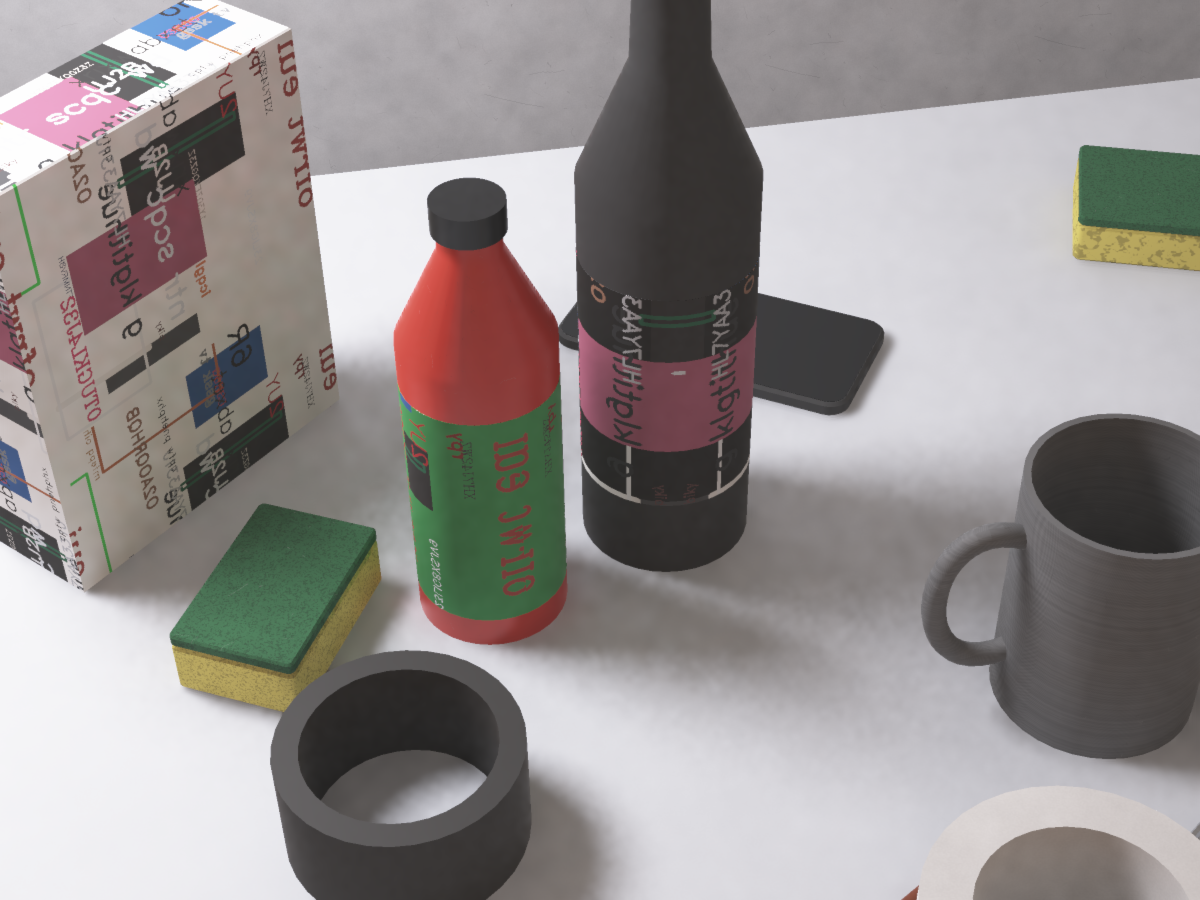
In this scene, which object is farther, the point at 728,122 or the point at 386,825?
the point at 728,122

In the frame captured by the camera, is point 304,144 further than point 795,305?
No

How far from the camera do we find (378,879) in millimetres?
701

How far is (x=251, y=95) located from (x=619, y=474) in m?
0.226

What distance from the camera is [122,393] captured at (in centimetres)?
82.6

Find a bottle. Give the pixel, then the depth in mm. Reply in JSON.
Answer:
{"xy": [482, 427], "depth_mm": 750}

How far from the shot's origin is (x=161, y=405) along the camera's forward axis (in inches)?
33.45

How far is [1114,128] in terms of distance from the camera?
3.753ft

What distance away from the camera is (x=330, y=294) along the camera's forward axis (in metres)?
1.026

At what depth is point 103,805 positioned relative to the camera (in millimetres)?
765

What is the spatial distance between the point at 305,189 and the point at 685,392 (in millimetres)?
209

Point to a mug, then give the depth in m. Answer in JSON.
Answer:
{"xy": [1084, 602], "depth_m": 0.727}

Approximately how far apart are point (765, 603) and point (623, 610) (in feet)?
0.206

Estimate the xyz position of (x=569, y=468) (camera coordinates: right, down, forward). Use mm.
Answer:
(-15, 9, 917)

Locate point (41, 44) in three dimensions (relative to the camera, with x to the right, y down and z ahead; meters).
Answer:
(-0.389, -0.282, 1.339)

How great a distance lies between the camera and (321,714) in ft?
2.441

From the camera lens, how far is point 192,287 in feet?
2.744

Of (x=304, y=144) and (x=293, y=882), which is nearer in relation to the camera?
(x=293, y=882)

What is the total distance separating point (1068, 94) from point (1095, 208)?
0.566 ft
